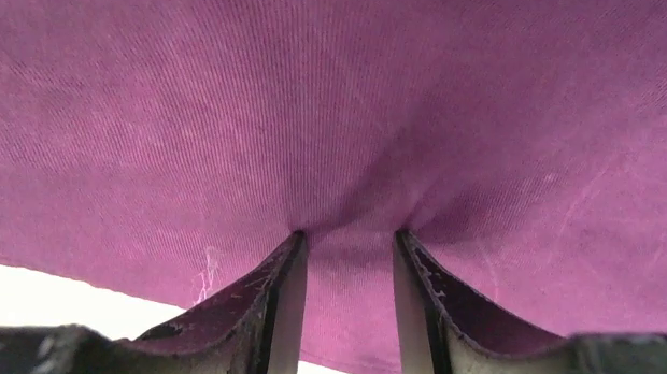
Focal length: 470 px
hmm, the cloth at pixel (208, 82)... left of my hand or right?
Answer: left
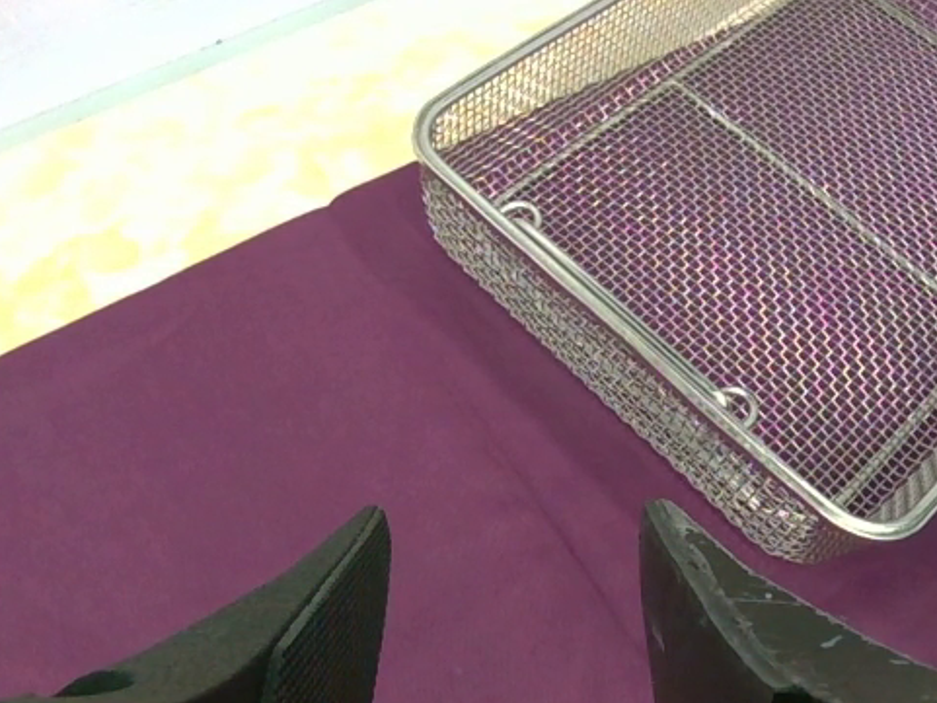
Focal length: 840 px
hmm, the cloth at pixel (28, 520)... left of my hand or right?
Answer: left
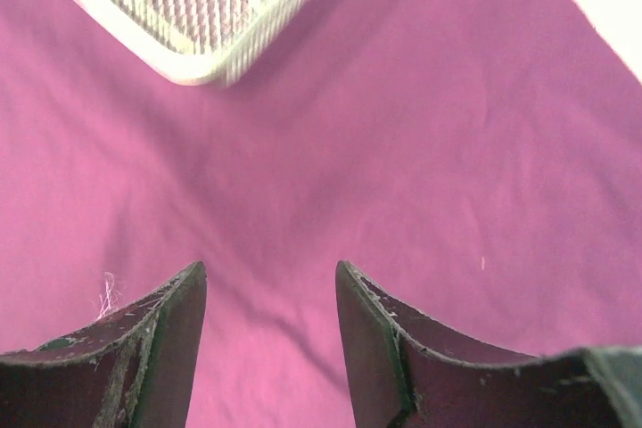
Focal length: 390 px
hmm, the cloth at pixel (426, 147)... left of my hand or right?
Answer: right
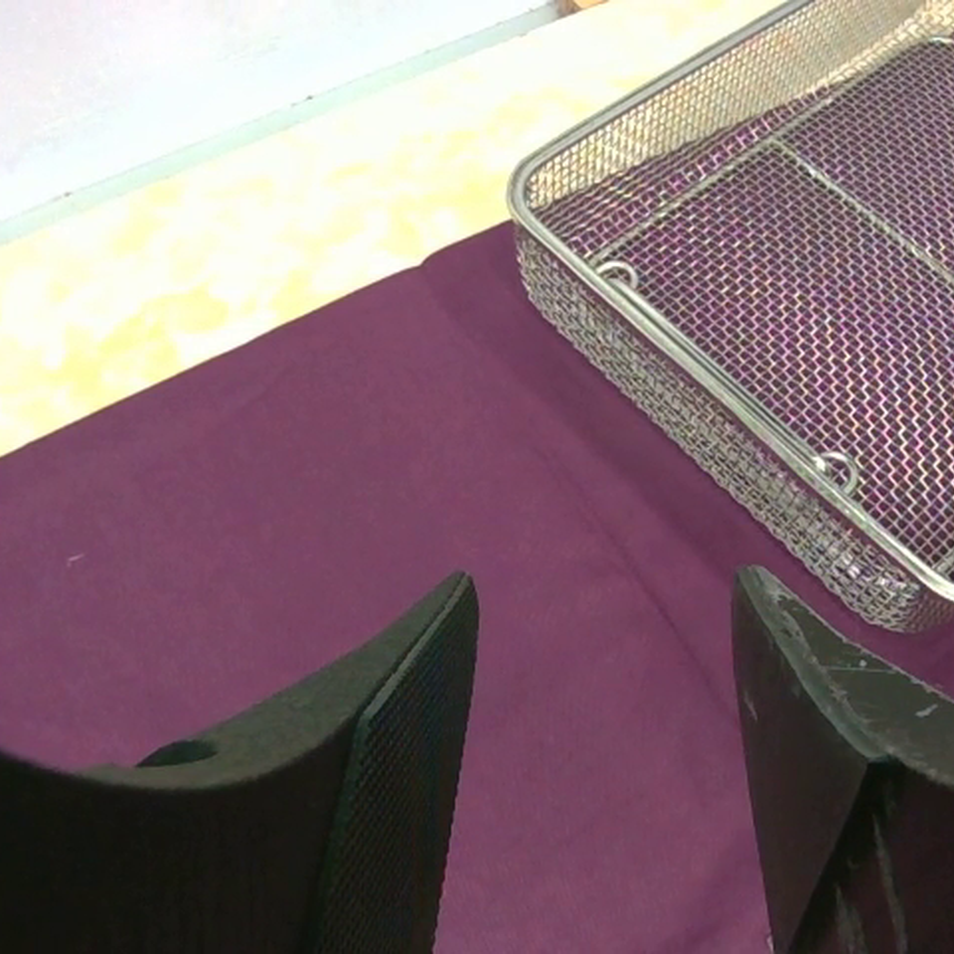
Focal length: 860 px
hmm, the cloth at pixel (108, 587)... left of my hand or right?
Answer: left
